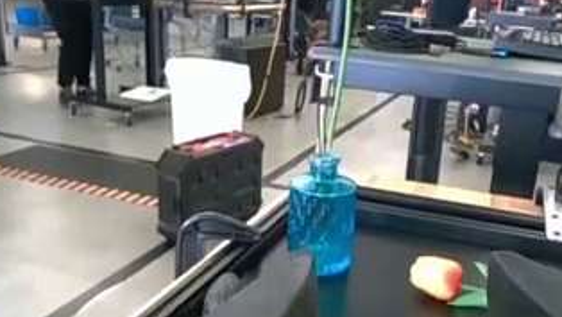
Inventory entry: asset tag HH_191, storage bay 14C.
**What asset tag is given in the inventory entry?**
The asset tag in the entry is HH_191.

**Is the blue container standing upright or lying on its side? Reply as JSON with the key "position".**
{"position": "upright"}

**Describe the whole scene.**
A blue, see-through vase and a red and yellow flower with green leaves are on a dark surface, with black gripper fingers at the bottom of the view. Behind them is a busy workspace with a grey floor, dark tables and cables. A rugged black case with a white sheet-like item above it stands on the floor to the left.

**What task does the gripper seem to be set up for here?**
It seems to be set up to pick up the flower, perhaps to put it in the blue vase.

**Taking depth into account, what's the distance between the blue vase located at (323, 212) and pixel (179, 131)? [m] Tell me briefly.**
The blue vase located at (323, 212) and pixel (179, 131) are 2.72 metres apart.

